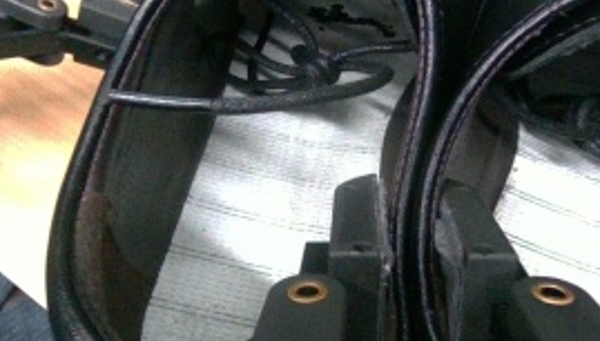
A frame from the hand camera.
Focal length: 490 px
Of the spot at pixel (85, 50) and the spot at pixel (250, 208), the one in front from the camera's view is the spot at pixel (85, 50).
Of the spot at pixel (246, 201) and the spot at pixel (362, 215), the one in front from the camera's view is the spot at pixel (362, 215).
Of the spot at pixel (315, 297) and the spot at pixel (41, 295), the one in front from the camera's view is the spot at pixel (315, 297).
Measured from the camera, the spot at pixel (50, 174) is 0.249 meters away.
